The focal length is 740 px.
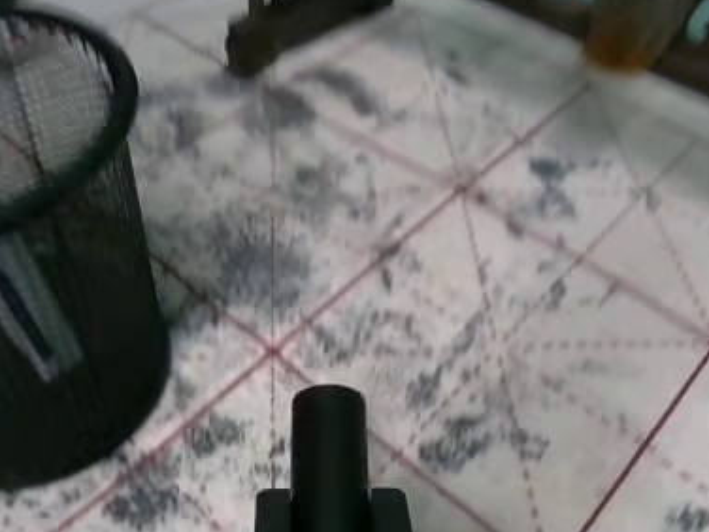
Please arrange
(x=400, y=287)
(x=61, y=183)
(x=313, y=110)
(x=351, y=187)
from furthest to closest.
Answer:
(x=313, y=110) > (x=351, y=187) > (x=400, y=287) > (x=61, y=183)

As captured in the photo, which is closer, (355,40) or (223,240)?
(223,240)

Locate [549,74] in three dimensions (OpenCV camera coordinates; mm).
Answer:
(87, -86, 342)

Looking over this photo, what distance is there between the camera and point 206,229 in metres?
0.265

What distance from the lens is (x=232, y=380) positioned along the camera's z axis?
0.732ft

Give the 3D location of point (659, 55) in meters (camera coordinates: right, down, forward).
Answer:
(0.097, -0.067, 0.244)

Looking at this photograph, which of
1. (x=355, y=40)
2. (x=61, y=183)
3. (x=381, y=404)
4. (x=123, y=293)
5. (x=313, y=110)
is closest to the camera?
(x=61, y=183)

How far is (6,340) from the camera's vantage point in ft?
0.513

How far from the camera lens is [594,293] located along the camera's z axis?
0.254m

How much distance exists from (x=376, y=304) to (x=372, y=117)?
102 millimetres

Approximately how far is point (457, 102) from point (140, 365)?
187 mm

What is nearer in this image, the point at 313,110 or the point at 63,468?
the point at 63,468

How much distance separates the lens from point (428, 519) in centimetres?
19.8

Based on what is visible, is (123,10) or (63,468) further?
(123,10)

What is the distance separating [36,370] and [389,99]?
8.02 inches

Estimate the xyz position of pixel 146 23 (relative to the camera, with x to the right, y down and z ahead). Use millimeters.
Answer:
(-102, -118, 355)

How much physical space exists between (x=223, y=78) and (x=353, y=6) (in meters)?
0.076

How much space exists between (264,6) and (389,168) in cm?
9.7

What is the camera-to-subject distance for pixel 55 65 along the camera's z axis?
190 mm

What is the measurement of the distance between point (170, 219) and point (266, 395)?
8.4 cm

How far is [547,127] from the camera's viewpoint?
31.5 centimetres

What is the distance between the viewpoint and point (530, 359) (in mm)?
235

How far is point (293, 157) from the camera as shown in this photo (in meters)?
0.294
